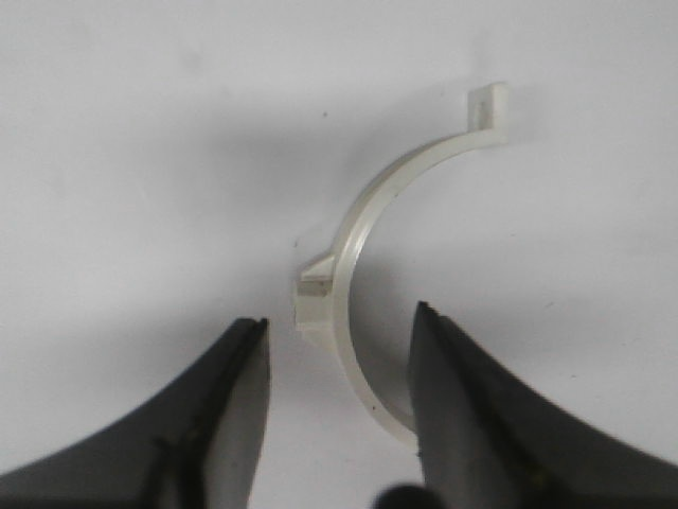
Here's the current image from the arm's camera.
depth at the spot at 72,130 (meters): 0.18
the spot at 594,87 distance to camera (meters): 0.21
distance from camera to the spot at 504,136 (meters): 0.18
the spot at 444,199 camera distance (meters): 0.20
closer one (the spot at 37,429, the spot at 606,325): spot at 37,429
